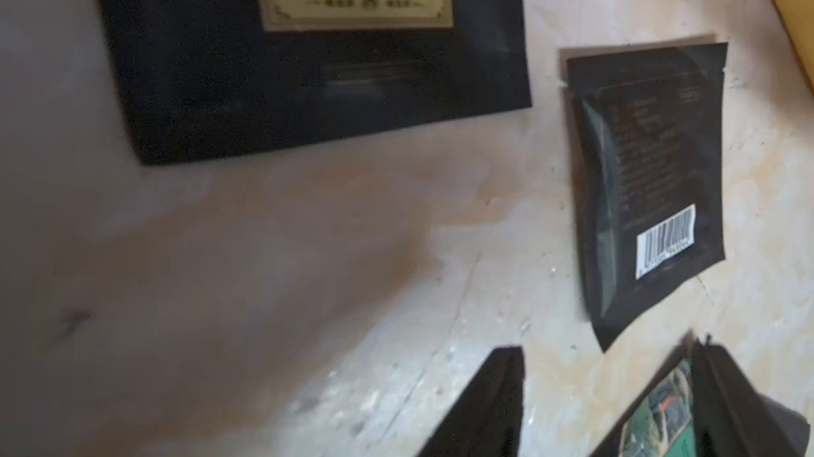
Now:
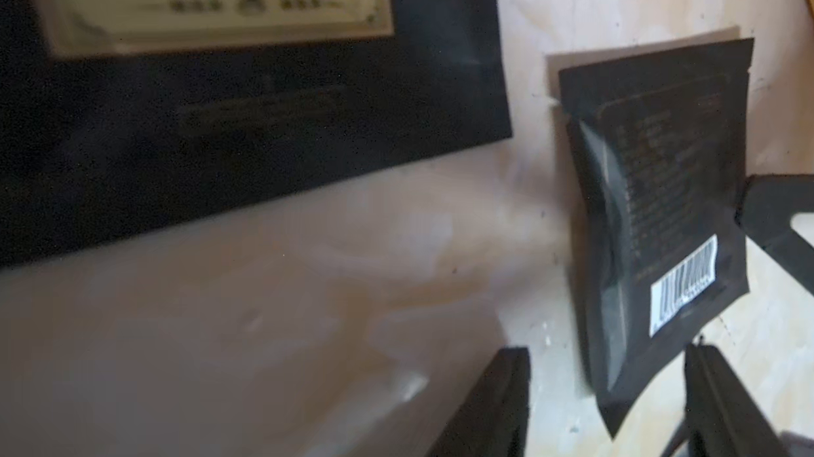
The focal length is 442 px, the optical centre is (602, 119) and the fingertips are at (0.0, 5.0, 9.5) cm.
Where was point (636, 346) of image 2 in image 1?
[625, 284]
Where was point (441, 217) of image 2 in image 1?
[480, 161]
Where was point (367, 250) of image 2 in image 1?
[428, 178]
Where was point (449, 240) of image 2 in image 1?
[485, 179]
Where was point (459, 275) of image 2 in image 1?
[490, 206]
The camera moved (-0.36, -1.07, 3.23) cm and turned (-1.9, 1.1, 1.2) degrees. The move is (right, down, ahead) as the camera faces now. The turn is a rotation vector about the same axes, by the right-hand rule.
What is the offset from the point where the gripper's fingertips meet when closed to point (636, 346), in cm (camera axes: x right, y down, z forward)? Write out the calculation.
Same point in image 1: (625, 284)
Lens distortion: small
With the camera's turn undone = (625, 284) rotated by (1.9, -1.1, -1.2) degrees = (620, 267)
Disparity in y = 267 - 346 = -79 px
Pixels from centre = 267 - 119 = 148 px
Depth = (focal length * move down - pixels from centre * move ahead) / disparity = (442 * (-1.07) - 148 * 3.23) / (-79) = (-472.94 - 478.04) / (-79) = -950.98 / (-79) = 12.0 cm
Right of the camera ≈ 0.9 cm
Down from the camera ≈ 5.8 cm
From the fingertips = (right, down, depth) - fingertips = (0.9, 5.8, 12.0) - (0.0, 5.0, 9.5) = (0.9, 0.8, 2.5) cm
Is that point where the fingertips would close? no
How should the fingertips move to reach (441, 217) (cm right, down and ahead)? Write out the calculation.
Same point in image 1: (480, 161)
Lens distortion: small
With the camera's turn undone = (480, 161) rotated by (1.9, -1.1, -1.2) degrees = (472, 149)
Disparity in y = 149 - 217 = -68 px
Pixels from centre = 149 - 119 = 30 px
Depth = (focal length * move down - pixels from centre * move ahead) / disparity = (442 * (-1.07) - 30 * 3.23) / (-68) = (-472.94 - 96.9) / (-68) = -569.84 / (-68) = 8.4 cm
Right of the camera ≈ -3.1 cm
Down from the camera ≈ 1.7 cm
From the fingertips = (right, down, depth) - fingertips = (-3.1, 1.7, 8.4) - (0.0, 5.0, 9.5) = (-3.1, -3.3, -1.1) cm
Is that point where the fingertips would close? no
